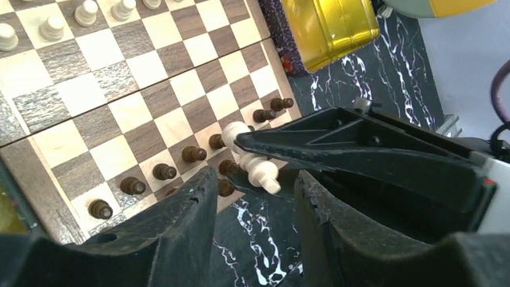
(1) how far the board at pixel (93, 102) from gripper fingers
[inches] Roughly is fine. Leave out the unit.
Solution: 8
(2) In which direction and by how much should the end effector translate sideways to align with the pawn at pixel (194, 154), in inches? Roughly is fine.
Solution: left by 2
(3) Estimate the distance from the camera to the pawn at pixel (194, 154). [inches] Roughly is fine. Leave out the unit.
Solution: 13
